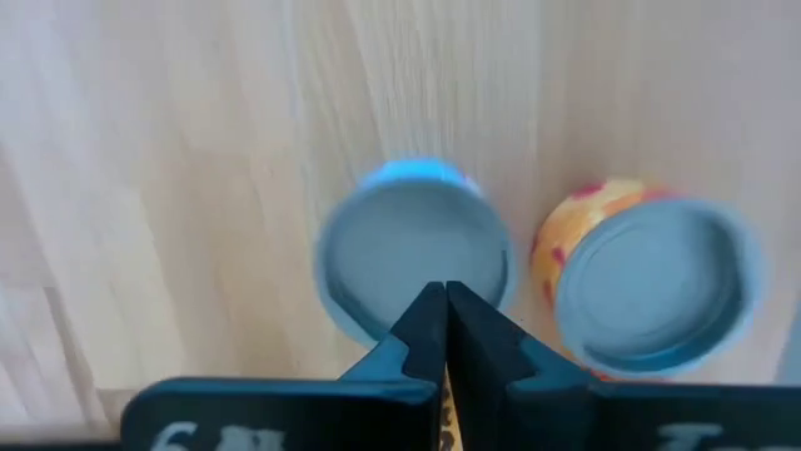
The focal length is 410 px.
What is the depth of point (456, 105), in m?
0.149
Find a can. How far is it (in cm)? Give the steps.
Location: (646, 257)
Endpoints: (607, 181), (694, 367)
Span in pixels = √((694 − 607)² + (367 − 181)²) = 205 px
True span ≈ 7.3 cm
Depth = focal length × true span / span in pixels = 410 × 7.3 / 205 = 14.6 cm
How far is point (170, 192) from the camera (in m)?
0.316
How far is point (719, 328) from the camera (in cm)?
14.2
